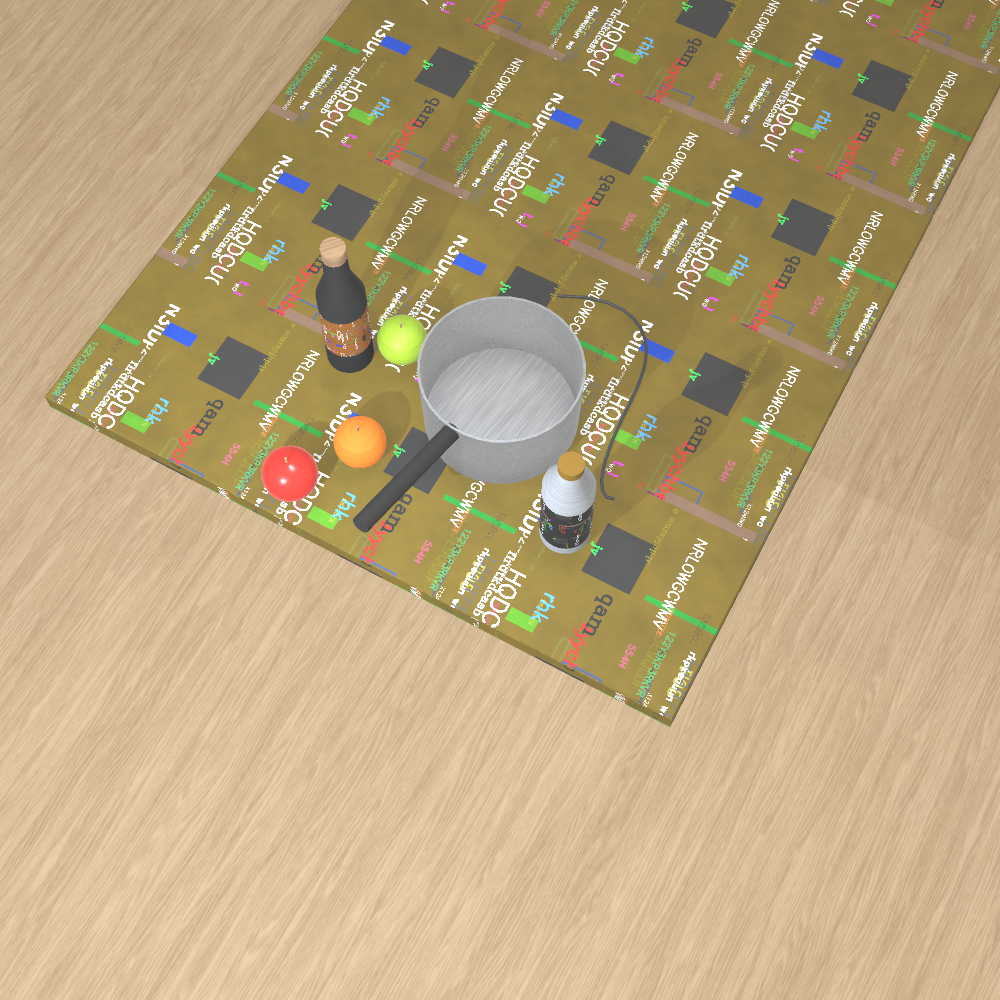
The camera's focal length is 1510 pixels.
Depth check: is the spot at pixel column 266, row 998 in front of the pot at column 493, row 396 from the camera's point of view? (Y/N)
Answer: N
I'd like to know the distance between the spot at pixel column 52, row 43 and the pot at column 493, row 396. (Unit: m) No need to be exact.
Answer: 1.9
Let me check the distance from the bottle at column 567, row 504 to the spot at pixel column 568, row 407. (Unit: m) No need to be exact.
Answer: 0.2
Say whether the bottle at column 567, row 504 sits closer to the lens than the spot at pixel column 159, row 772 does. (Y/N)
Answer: Y
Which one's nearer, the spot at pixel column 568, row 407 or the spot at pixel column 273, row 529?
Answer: spot at pixel column 568, row 407
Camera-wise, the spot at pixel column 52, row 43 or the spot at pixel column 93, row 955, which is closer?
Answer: spot at pixel column 93, row 955
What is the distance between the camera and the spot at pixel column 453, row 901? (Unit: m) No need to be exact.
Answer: 2.5
